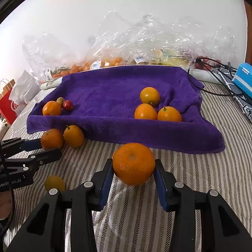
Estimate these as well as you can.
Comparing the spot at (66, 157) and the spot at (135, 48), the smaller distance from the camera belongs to the spot at (66, 157).
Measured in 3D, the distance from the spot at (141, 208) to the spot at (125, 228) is three centimetres.
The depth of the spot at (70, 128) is sixteen centimetres.
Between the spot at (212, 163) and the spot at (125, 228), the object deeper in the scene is the spot at (212, 163).
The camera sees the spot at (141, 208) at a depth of ten centimetres.
